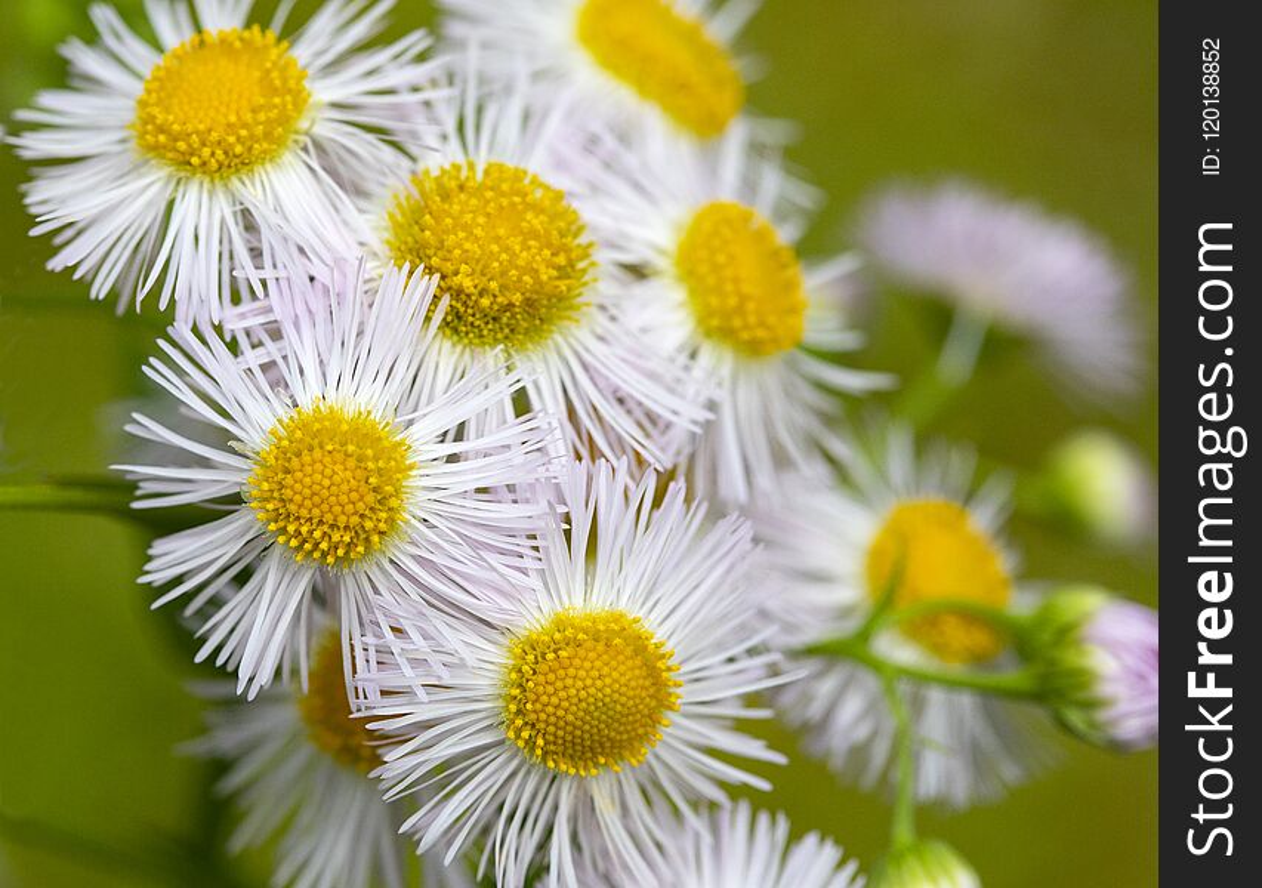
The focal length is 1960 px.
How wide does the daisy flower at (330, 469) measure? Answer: 1.8 cm
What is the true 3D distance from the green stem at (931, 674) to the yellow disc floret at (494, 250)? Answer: 2.9 cm
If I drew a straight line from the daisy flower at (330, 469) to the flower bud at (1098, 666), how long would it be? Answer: 3.8 cm
